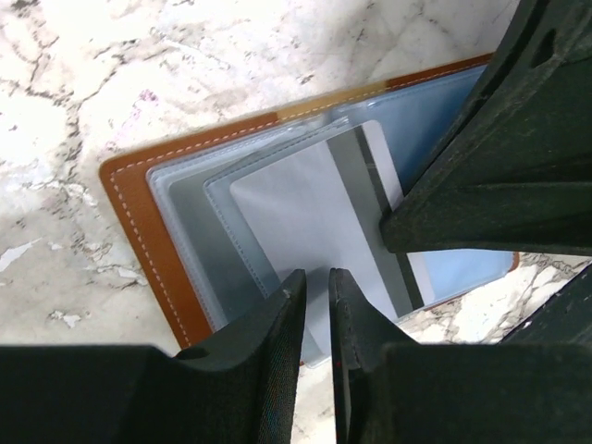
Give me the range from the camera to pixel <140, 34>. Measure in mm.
Approx. 123 millimetres
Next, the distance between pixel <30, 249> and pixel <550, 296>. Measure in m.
Approx. 0.247 metres
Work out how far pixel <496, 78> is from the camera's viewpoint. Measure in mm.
Approx. 116 millimetres
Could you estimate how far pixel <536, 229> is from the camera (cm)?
Approx. 12.4 centimetres
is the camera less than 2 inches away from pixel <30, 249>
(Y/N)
N
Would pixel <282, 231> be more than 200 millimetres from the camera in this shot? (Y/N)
N
